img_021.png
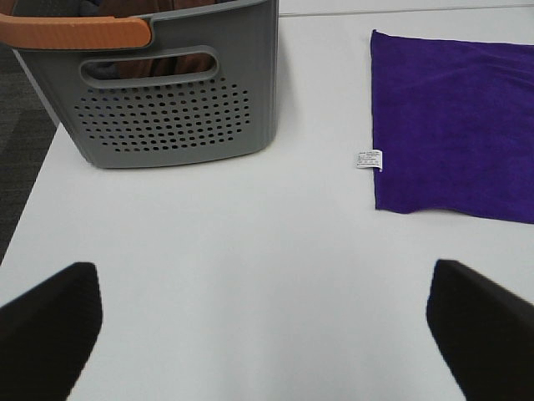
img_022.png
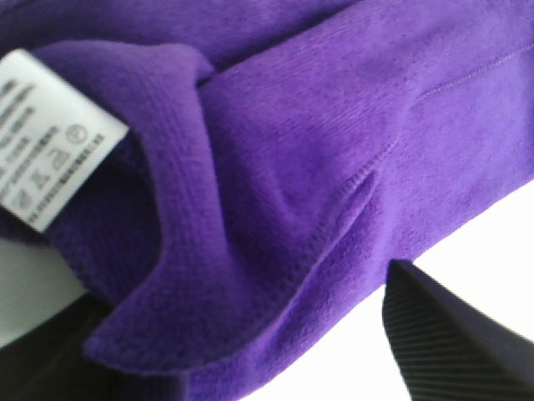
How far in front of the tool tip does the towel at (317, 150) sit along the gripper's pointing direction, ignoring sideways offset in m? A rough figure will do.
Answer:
0.02m
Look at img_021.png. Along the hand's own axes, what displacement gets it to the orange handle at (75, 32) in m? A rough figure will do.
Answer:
Left 0.15m, up 0.07m, forward 0.25m
